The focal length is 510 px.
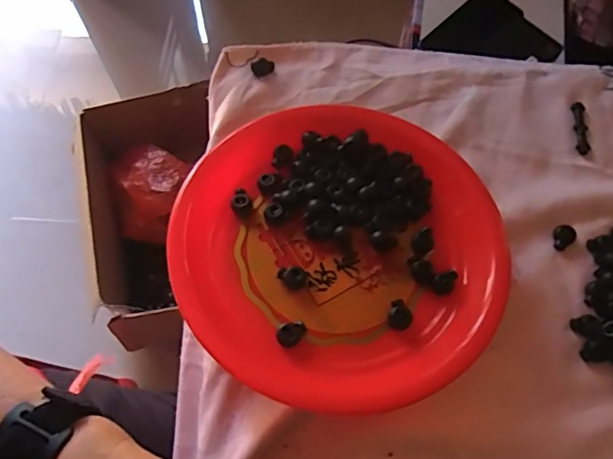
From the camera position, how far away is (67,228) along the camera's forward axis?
950 millimetres

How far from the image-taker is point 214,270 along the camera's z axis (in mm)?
396

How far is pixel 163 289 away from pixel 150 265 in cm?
4.7

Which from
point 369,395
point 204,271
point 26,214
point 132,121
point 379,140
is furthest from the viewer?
point 26,214

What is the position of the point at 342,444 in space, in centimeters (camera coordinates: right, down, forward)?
(2.7, 16.2, 38.7)

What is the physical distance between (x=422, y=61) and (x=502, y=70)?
80 millimetres

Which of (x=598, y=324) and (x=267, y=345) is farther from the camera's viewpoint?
(x=598, y=324)

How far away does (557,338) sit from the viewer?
1.356 ft

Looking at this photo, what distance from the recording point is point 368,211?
42.4cm

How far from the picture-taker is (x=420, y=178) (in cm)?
44.4

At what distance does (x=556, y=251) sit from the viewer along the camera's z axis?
444mm

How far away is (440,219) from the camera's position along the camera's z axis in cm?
43.1

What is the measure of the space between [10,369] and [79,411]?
0.05 meters

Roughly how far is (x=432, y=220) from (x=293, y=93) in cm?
17.8

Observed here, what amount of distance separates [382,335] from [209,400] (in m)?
0.14

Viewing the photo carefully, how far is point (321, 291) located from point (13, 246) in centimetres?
77.1

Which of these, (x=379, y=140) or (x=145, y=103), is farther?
(x=145, y=103)

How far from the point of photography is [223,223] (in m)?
0.42

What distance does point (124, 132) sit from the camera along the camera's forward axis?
0.85m

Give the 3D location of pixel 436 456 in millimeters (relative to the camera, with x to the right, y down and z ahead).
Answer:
(97, 170, 382)

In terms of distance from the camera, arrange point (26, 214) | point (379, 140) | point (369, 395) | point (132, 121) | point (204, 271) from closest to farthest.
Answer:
point (369, 395)
point (204, 271)
point (379, 140)
point (132, 121)
point (26, 214)

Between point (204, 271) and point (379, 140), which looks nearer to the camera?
point (204, 271)

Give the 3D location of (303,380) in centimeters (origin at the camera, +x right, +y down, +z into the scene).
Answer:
(-0.2, 10.6, 35.9)
